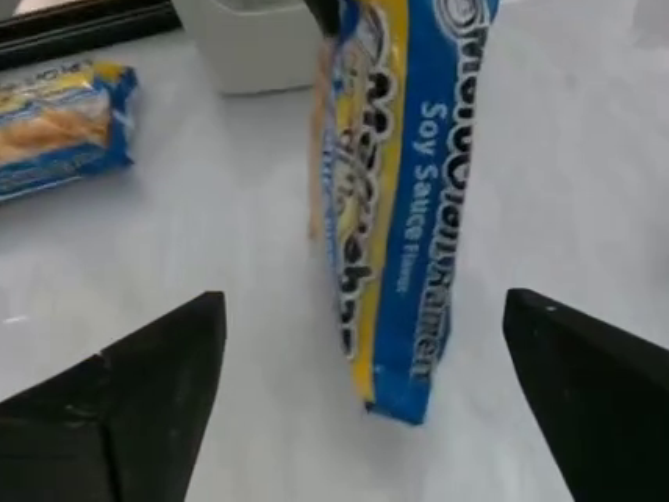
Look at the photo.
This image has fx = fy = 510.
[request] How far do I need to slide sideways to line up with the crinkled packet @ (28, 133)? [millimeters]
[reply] left by 172 millimeters
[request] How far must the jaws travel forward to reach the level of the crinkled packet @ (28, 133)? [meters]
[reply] about 0.186 meters
